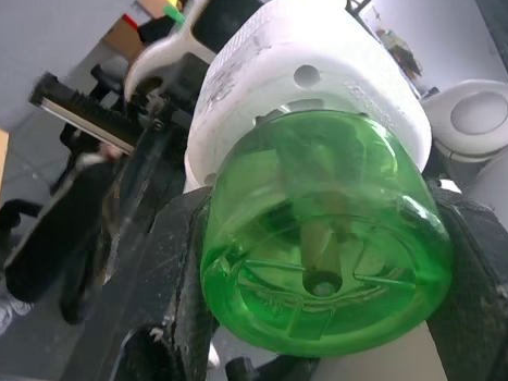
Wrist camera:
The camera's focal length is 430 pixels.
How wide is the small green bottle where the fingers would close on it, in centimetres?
3.9 centimeters

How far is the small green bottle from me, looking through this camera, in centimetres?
7.0 centimeters

